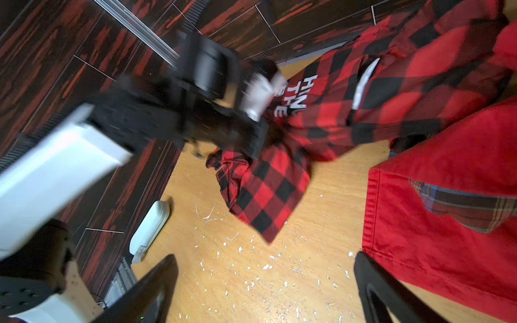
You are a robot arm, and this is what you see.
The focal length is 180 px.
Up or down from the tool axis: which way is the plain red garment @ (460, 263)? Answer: Shift down.
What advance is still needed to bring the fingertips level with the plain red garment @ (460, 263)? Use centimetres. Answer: 6.1 cm forward.
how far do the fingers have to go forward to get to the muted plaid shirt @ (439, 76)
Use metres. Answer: Estimated 0.143 m.
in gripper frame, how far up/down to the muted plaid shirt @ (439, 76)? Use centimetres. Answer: Shift 7.4 cm up.
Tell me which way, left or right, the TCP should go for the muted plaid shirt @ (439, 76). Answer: My answer: right.
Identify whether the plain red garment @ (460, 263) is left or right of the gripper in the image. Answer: The answer is right.
